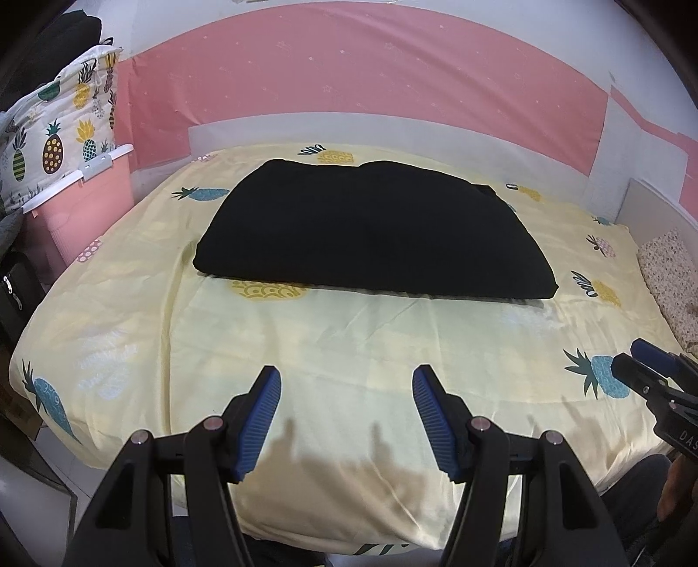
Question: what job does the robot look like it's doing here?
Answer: It looks like it's folding or arranging a piece of black cloth.

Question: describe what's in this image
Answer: A black piece of cloth lies flat on a pale yellow pineapple-print sheet, with black and blue gripper fingers in the foreground, a pink bin at the left and a pink and white wall behind.

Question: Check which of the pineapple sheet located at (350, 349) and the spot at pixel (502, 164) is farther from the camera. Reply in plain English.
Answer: The spot at pixel (502, 164) is the farther one.

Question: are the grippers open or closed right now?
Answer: the two in front look open

